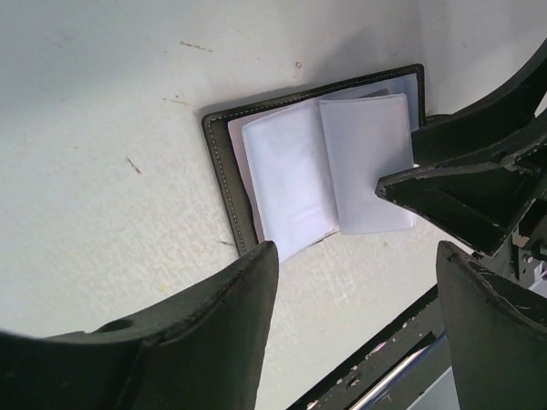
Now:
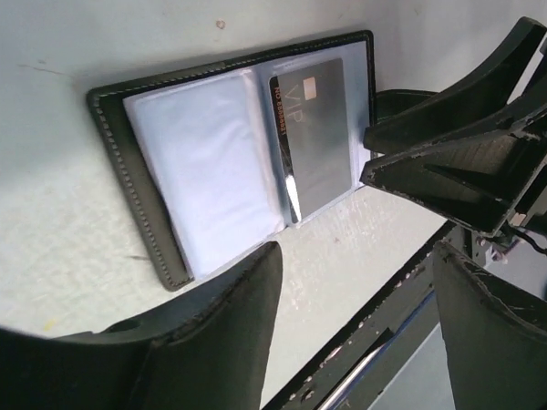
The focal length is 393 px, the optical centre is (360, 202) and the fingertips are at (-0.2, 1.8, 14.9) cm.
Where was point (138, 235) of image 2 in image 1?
[227, 225]
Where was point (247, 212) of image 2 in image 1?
[308, 214]
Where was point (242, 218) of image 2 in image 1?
[304, 218]
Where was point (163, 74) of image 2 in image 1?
[255, 103]
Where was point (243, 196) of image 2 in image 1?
[306, 201]
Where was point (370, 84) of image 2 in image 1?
[420, 110]
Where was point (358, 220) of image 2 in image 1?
[406, 228]
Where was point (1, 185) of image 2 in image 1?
[143, 181]
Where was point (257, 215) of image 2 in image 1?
[317, 217]
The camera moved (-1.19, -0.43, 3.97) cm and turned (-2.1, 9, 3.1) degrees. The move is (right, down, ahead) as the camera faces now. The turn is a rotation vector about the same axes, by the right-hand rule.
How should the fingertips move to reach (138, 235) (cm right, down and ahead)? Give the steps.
Same point in image 1: (227, 225)
Lens distortion: small, but the point shifts too little to triangulate reliably
Estimated depth ≈ 18.3 cm
Right of the camera = (x - centre x) × depth / focal length = (138 - 360) × 18.3 / 393 = -10.3 cm
Down from the camera = (y - centre y) × depth / focal length = (235 - 202) × 18.3 / 393 = 1.5 cm
Offset = (right, down, depth) - fingertips = (-10.3, 1.5, 18.3) - (-0.2, 1.8, 14.9) = (-10.1, -0.3, 3.4) cm
If I closed now, would that point be between the fingertips? no
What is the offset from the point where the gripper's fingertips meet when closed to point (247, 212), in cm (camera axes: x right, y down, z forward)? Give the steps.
Same point in image 1: (308, 214)
Lens distortion: small
Without the rotation = (308, 214) rotated by (2.1, -9, -3.1) degrees = (244, 204)
Shift in y = 204 - 212 = -8 px, too small to triangulate
Estimated depth ≈ 21.4 cm
Right of the camera = (x - centre x) × depth / focal length = (247 - 360) × 21.4 / 393 = -6.2 cm
Down from the camera = (y - centre y) × depth / focal length = (212 - 202) × 21.4 / 393 = 0.5 cm
Offset = (right, down, depth) - fingertips = (-6.2, 0.5, 21.4) - (-0.2, 1.8, 14.9) = (-6.0, -1.3, 6.5) cm
If I closed now, would that point be between the fingertips? no
